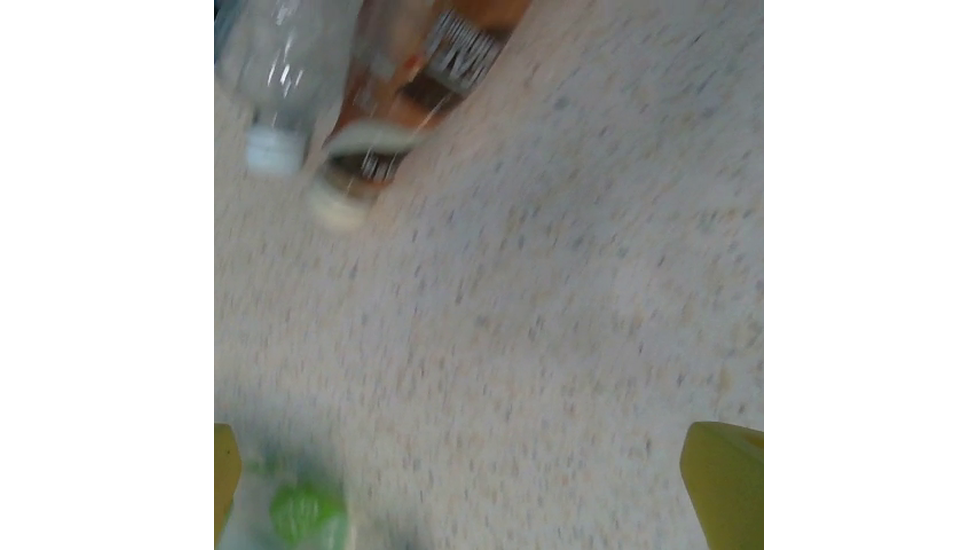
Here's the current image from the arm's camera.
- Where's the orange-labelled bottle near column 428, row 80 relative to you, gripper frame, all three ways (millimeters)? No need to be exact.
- 11 millimeters to the left / 65 millimeters up / 124 millimeters forward.
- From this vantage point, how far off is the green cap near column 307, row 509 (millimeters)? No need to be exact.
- Approximately 257 millimeters.
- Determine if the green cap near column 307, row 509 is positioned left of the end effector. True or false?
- True.
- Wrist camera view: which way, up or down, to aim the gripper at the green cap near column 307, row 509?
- Down.
